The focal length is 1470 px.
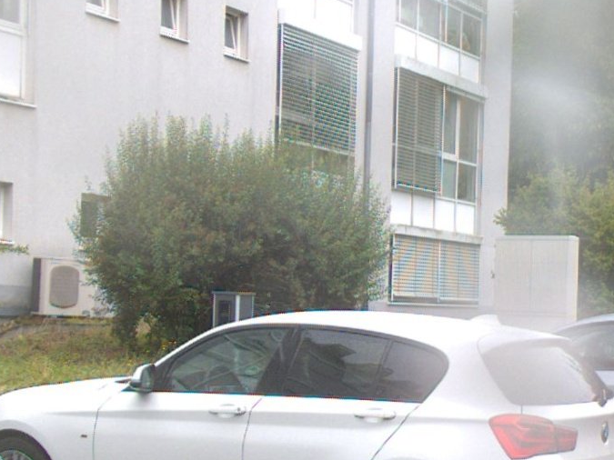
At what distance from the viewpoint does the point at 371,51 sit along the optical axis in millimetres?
27748

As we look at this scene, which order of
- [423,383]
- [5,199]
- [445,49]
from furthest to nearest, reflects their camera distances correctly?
[445,49] > [5,199] > [423,383]

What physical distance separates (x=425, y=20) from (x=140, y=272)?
54.0 ft

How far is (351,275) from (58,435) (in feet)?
25.7

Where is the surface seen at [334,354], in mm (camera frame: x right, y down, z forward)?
(153, 653, 8118)

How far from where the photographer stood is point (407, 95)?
2909cm

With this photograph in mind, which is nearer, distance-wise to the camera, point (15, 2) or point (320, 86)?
point (15, 2)

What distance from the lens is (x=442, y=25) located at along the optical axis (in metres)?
30.7

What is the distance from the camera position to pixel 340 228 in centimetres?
1643

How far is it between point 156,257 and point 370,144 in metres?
12.6

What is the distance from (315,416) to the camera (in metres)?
7.96

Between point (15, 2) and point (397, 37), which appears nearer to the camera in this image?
point (15, 2)

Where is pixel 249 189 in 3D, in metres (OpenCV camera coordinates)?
(-0.59, -0.40, 15.71)

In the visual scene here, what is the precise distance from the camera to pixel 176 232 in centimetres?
1530

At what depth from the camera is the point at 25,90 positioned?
19.7m

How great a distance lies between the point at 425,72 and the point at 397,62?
3.40 feet

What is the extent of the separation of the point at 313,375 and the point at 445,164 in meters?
22.7

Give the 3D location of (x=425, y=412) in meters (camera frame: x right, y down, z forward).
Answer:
(0.62, 0.91, 7.66)

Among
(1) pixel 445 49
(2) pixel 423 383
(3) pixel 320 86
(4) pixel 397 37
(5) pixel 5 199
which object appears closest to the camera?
(2) pixel 423 383

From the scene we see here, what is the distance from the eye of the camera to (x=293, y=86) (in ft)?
92.5

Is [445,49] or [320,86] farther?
[445,49]

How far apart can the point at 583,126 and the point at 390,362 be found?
33.2 m

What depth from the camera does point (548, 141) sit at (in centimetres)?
4159
